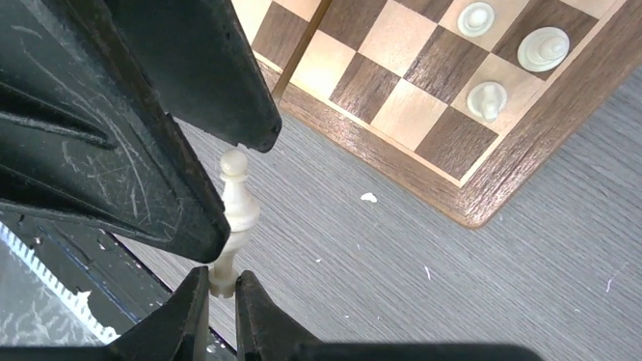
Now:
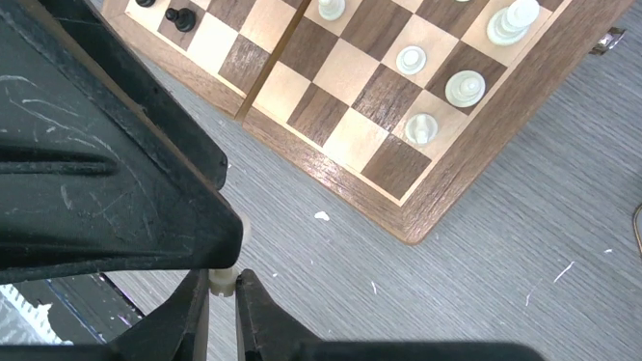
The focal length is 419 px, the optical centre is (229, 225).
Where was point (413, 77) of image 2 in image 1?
[477, 39]
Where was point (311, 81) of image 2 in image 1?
[356, 51]
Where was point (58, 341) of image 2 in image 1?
[99, 327]
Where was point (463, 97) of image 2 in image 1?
[541, 61]
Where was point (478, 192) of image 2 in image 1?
[552, 167]
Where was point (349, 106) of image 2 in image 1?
[400, 77]
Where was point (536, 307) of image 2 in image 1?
[619, 293]
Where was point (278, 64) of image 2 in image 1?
[317, 33]
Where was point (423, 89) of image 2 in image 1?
[490, 52]
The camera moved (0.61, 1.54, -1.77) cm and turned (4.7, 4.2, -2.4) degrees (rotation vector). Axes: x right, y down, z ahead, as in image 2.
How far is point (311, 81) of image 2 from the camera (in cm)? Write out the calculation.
Same point in image 1: (356, 51)
Lens distortion: small
With the camera's turn undone = (356, 51) rotated by (-4.7, -4.2, 2.4) degrees = (326, 97)
Shift in y = 97 − 81 = 16 px
Pixels from centre = 97 − 225 = -128 px
Depth = (focal length × move down − pixels from centre × move ahead) / shift = (419 × 1.54 − (-128) × (-1.77)) / 16 = (645.26 − 226.56) / 16 = 418.7 / 16 = 26.2 cm
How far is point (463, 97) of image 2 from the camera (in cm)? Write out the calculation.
Same point in image 1: (541, 61)
Lens distortion: small
With the camera's turn undone = (541, 61) rotated by (-4.7, -4.2, 2.4) degrees = (494, 118)
Shift in x = 494 − 463 = 31 px
Pixels from centre = 494 − 229 = 265 px
Depth = (focal length × move right − pixels from centre × move ahead) / shift = (419 × 0.61 − 265 × (-1.77)) / 31 = (255.59 − (-469.05)) / 31 = 724.64 / 31 = 23.4 cm
